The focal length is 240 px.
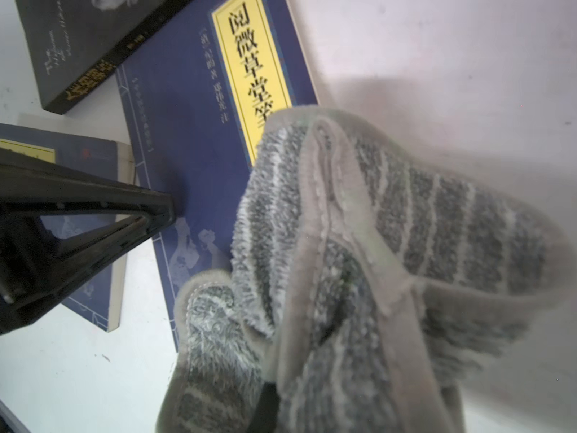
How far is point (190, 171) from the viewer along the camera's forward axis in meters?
0.148

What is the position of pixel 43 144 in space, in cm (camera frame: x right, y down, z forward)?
(-19.0, -5.2, 19.2)

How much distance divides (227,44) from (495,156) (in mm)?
141

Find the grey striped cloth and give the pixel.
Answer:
[397, 244]

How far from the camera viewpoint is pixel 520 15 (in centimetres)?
9.1

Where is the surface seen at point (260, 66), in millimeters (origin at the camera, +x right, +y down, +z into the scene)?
(-14, -74, 129)

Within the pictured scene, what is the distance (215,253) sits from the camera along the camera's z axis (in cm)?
14.2

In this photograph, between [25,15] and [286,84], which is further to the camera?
[25,15]

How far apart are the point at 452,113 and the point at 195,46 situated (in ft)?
0.466

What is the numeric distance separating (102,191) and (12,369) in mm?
295

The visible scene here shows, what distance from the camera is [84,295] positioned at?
19.2 centimetres

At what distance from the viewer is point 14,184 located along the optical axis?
9.7cm

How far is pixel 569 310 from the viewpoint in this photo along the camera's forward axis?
8.9 centimetres

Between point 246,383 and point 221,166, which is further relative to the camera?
point 221,166

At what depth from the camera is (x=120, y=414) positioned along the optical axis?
19.3cm

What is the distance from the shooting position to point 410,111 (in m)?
0.106

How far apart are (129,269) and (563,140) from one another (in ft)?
0.812

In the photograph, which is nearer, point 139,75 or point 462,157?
point 462,157
